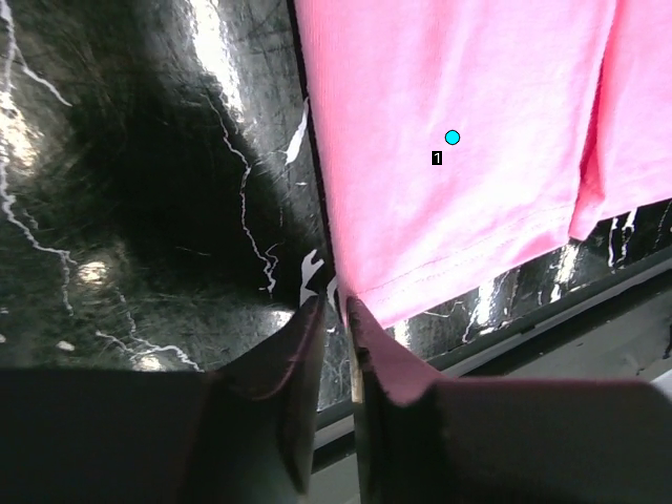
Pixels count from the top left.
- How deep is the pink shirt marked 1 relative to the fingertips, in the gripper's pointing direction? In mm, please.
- Roughly 35 mm ahead of the tips.
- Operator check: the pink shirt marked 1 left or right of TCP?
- Pretty sure it's right.
